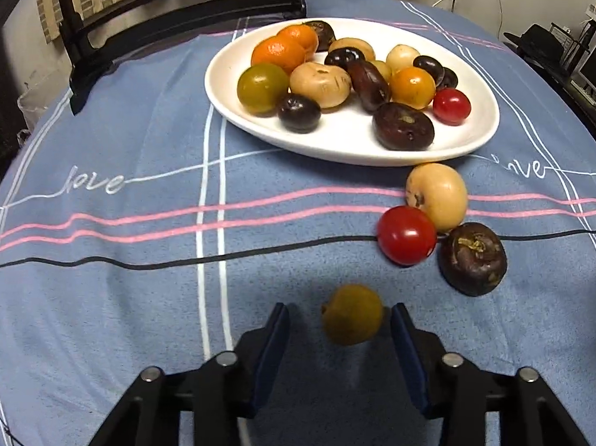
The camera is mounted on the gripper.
Q: Right or left: which direction should I push the red tomato at x=407, y=234 to close its gap with the photo's centre line?
A: left
Q: To increase the gap between the dark fruit at x=472, y=259 and the small yellow-brown fruit at x=352, y=319 by moving only the dark fruit at x=472, y=259, do I sweep it right or left in the image?
A: right
Q: With scissors working up from the picture's bottom, which of the red tomato at x=407, y=234 or the small yellow-brown fruit at x=352, y=319 do they reach first?
A: the small yellow-brown fruit
Q: After the wrist spins the camera 180 degrees about its viewing axis, where does the tan fruit at x=435, y=195 appear, left or right?
A: left
Q: If you stood opposite the camera facing the lens, which side is the tan fruit at x=435, y=195 on, right or left?
A: left
